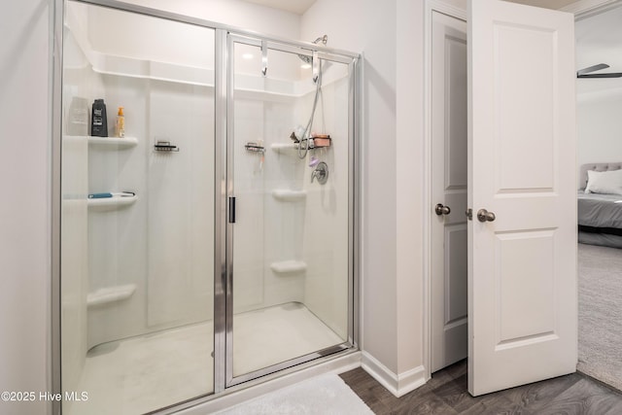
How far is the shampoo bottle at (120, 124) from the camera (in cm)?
186.1
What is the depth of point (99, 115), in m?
1.78
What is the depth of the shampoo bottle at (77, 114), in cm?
151.4
